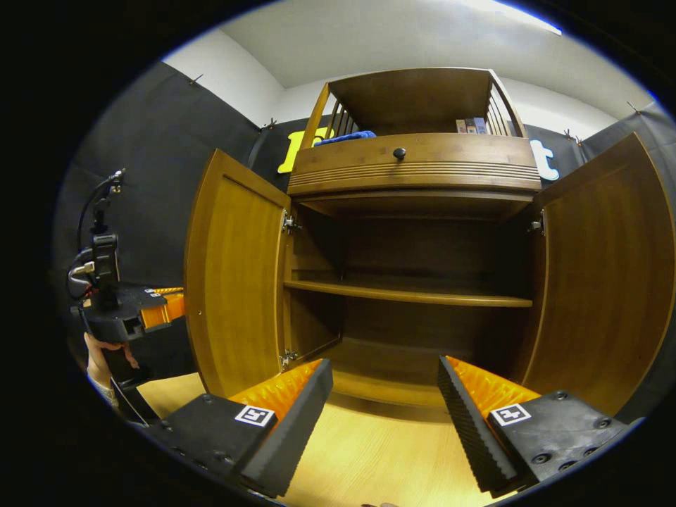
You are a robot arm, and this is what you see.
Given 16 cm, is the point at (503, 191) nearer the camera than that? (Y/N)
N
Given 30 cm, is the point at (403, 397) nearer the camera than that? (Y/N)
N
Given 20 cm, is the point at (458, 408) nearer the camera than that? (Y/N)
Y
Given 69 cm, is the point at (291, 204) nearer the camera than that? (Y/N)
Y
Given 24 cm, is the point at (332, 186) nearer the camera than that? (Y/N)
N
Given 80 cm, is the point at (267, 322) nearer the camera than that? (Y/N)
Y
